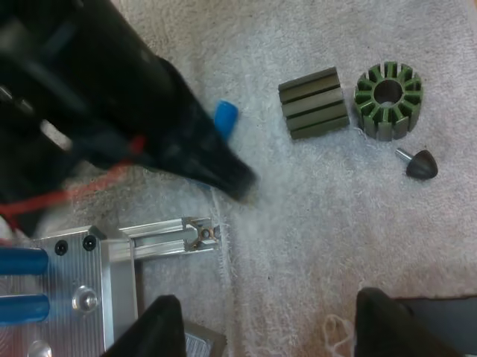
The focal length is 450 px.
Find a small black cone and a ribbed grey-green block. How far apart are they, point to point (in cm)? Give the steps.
Small black cone: pixel (419, 163), depth ~ 29.0 cm
Ribbed grey-green block: pixel (314, 103), depth ~ 29.4 cm
Offset in the image plane ~ 7.7 cm
Depth offset = 29.4 - 29.0 = 0.4 cm
Total distance = sqrt(offset in the image plane**2 + depth offset**2) = sqrt(7.7**2 + 0.4**2) = 7.7 cm
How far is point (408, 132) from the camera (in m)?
0.31
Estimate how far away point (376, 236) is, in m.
0.30
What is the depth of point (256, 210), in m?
0.33
